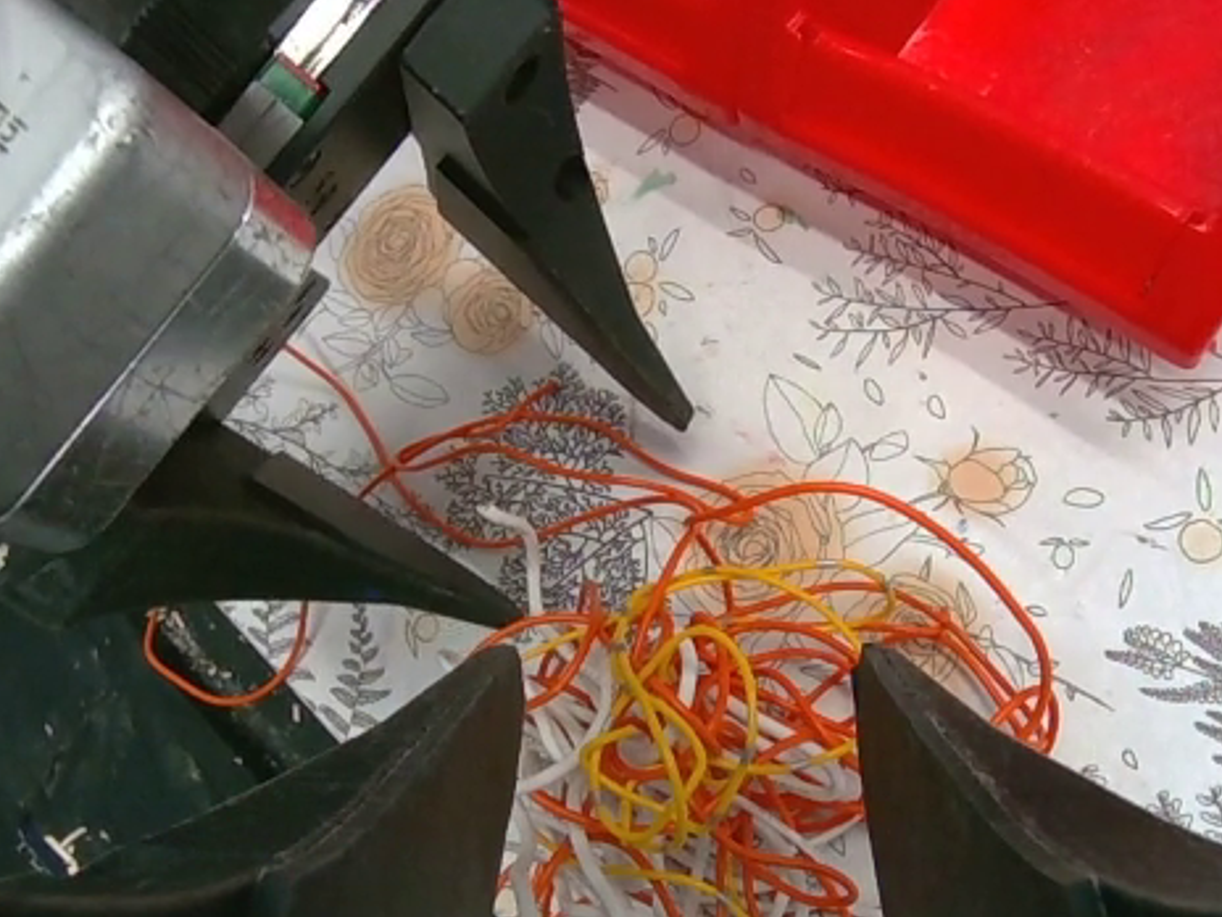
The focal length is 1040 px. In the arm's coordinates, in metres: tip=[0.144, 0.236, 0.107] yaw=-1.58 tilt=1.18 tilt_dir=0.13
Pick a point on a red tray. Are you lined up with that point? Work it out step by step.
Red tray: pixel (1102, 90)
Going straight down, the gripper lands at: (815, 730)
Error right in the image ~ 0.076 m
Error up in the image ~ 0.151 m
Image right, in the arm's axes = (cos(yaw), sin(yaw)) = (cos(-1.58), sin(-1.58)) = (-0.009, -1.000)
Image up, in the arm's axes = (-sin(yaw), cos(yaw)) = (1.000, -0.009)
Move = error right * image right + error up * image up = 0.076 * (-0.009, -1.000) + 0.151 * (1.000, -0.009) = (0.150, -0.077) m
Goal = tip + move = (0.144, 0.236) + (0.150, -0.077) = (0.294, 0.159) m
Distance to move = sqrt(0.150**2 + (-0.077)**2) = 0.169 m
Lined up (within 0.02 m)? 0.169 >= 0.02, so no
